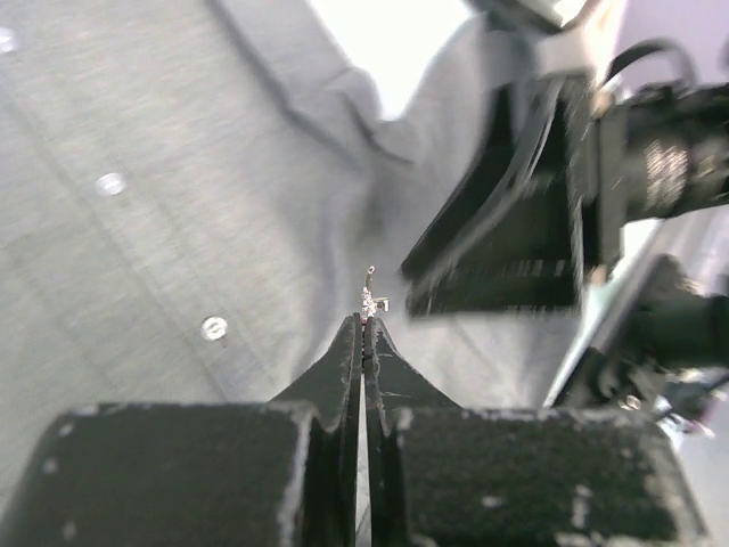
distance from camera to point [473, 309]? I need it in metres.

I'd estimate 0.216 m.

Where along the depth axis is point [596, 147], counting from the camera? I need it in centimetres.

I'd say 18.3 cm.

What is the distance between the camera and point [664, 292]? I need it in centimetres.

Roughly 44.4 cm.

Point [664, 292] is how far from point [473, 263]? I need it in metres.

Looks like 0.344 m.

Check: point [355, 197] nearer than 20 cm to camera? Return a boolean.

False

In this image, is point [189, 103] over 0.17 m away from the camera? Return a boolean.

True

